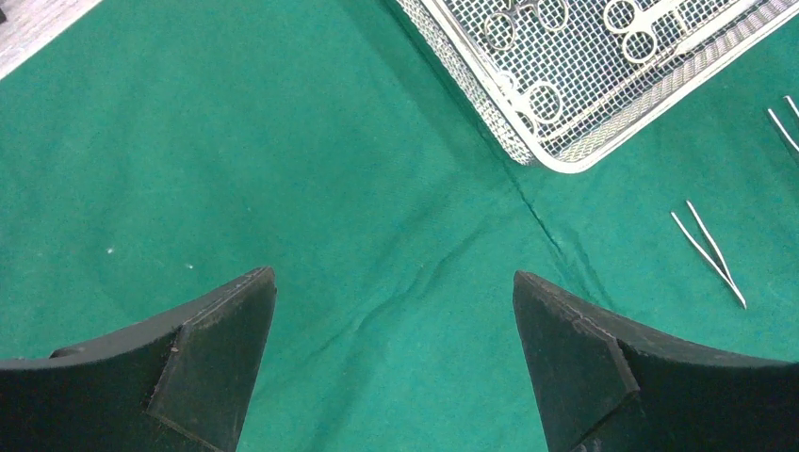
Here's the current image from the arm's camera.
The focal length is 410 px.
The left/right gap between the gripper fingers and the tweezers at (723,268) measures 10.5 in right.
